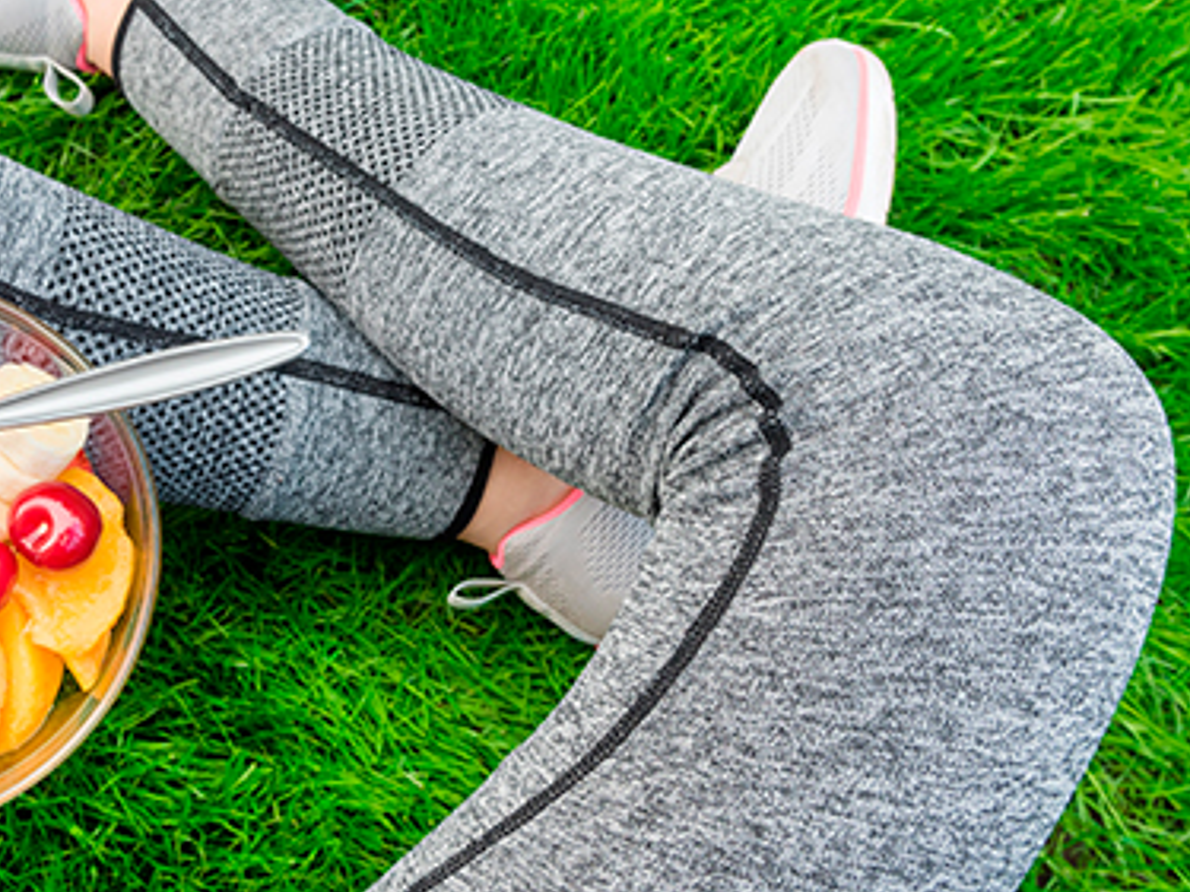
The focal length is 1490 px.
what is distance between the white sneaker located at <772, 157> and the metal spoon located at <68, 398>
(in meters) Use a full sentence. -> The white sneaker located at <772, 157> and the metal spoon located at <68, 398> are 0.331 m apart.
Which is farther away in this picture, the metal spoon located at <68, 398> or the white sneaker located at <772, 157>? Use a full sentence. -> Of the metal spoon located at <68, 398> and the white sneaker located at <772, 157>, the camera is farther from the white sneaker.
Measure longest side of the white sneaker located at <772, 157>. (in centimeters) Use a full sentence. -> The true length of the white sneaker located at <772, 157>, not its pixel size, is 25.1 cm.
